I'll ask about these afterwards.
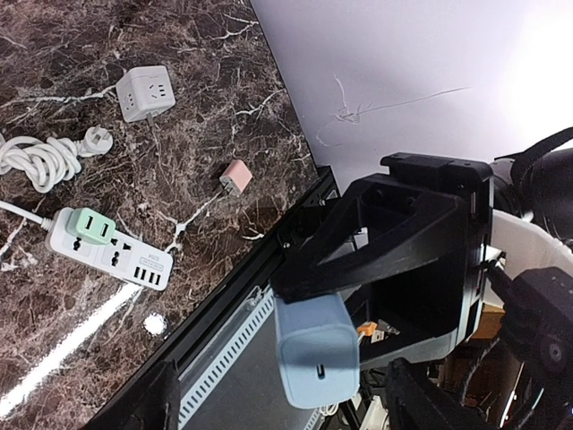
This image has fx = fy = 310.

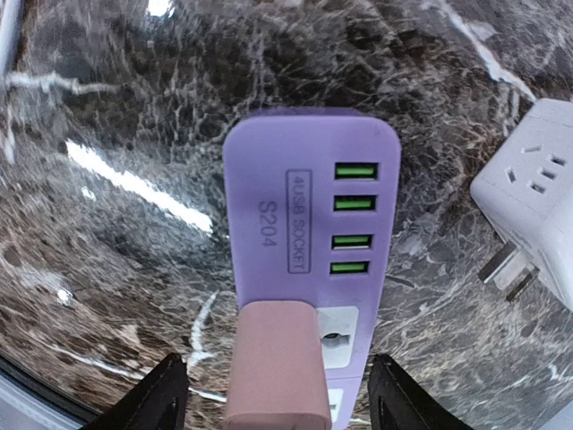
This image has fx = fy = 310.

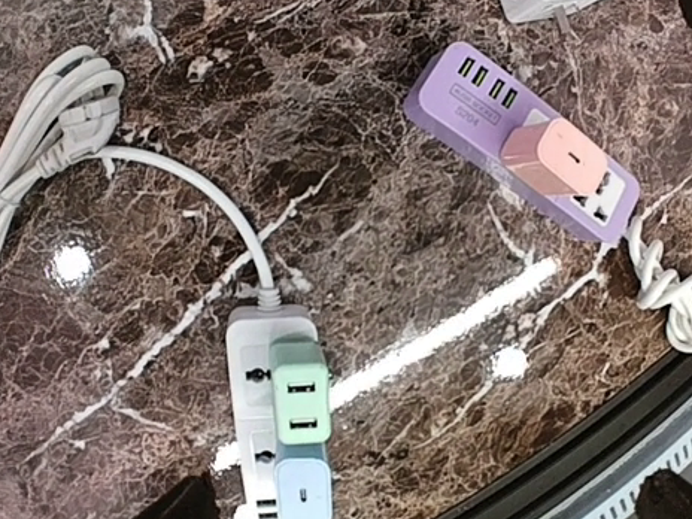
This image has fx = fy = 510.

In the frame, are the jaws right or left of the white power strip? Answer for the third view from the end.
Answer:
right
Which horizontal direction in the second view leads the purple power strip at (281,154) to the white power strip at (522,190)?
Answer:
right
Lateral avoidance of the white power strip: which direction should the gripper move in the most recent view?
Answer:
right
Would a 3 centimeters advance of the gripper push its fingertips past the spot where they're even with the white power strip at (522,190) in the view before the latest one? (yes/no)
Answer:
yes
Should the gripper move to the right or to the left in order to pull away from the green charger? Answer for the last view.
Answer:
right
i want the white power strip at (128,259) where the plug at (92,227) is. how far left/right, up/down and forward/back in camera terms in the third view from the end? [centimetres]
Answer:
0.1 centimeters left, 3.9 centimeters up, 7.2 centimeters back
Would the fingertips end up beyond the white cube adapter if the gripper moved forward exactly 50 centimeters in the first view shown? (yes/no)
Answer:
yes
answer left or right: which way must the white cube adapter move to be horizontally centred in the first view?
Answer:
right
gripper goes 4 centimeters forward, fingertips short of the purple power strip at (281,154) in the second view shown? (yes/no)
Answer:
no
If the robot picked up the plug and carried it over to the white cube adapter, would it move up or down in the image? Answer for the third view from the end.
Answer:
up
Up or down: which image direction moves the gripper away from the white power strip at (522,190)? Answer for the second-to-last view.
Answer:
down
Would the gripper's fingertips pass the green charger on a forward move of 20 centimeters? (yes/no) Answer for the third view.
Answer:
yes
